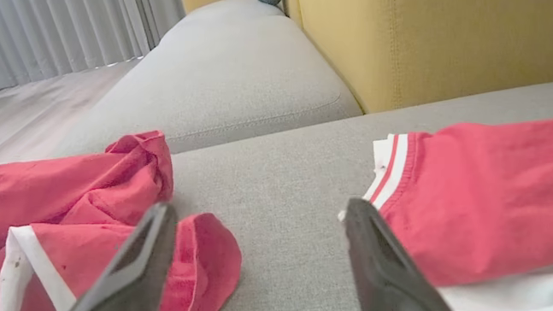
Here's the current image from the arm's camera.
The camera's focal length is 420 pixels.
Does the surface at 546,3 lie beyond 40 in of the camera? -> No
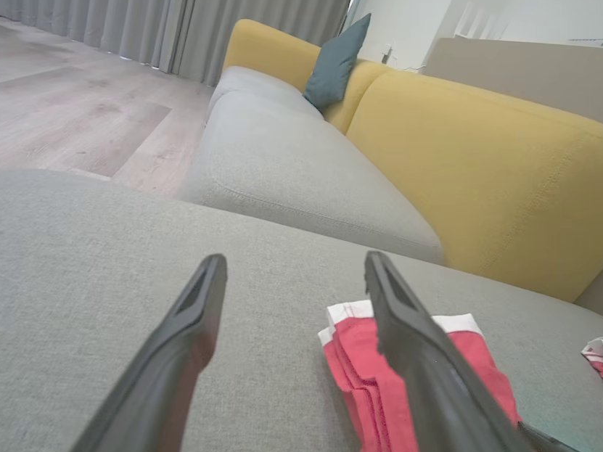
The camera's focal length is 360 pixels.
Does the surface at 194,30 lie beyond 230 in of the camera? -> No
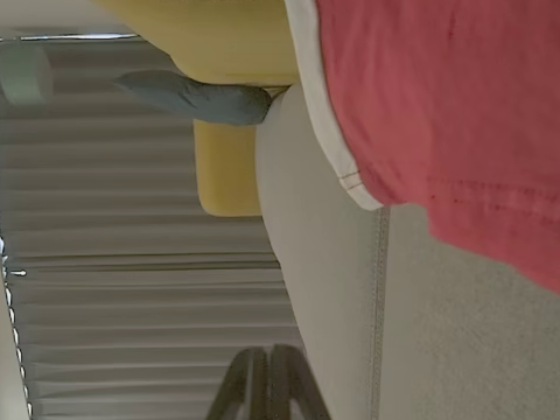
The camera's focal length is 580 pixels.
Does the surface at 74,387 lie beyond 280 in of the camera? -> No
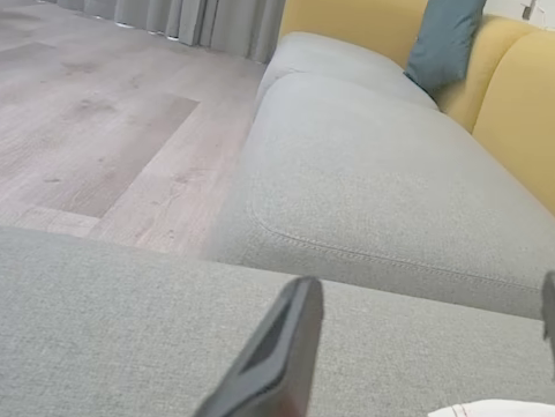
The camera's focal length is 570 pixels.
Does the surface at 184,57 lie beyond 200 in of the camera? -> No
